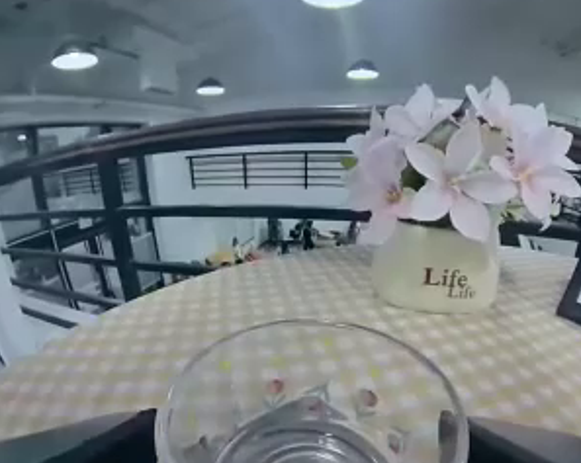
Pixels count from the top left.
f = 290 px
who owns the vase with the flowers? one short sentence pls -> I can't tell who owns it from the photo.
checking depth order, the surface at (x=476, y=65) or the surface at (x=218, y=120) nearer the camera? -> The surface at (x=218, y=120)
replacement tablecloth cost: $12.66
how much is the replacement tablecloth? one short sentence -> The replacement tablecloth costs $12.66.
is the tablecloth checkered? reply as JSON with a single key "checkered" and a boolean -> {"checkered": true}
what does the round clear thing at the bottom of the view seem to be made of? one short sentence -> It looks like clear glass or plastic.
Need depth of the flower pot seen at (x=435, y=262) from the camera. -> About 0.7 feet
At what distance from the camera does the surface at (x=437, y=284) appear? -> About 0.8 feet
